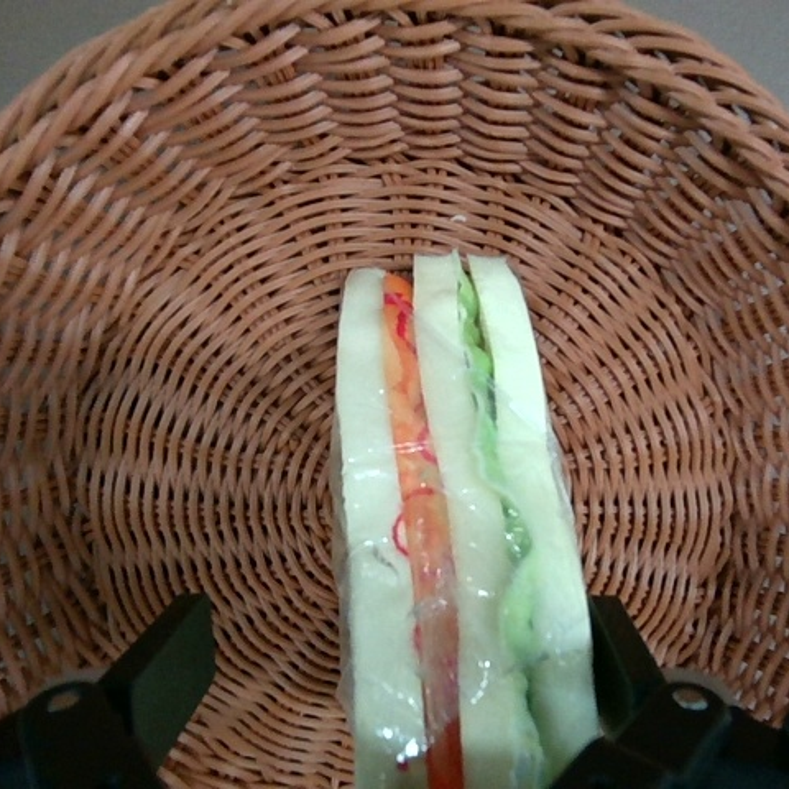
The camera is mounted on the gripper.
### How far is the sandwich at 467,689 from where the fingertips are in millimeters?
39 millimeters

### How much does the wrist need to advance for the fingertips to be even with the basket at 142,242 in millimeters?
46 millimeters

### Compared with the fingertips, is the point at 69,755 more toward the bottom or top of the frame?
bottom

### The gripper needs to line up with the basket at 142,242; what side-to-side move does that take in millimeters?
left: 81 millimeters

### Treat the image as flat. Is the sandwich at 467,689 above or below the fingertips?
below

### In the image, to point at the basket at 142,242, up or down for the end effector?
up

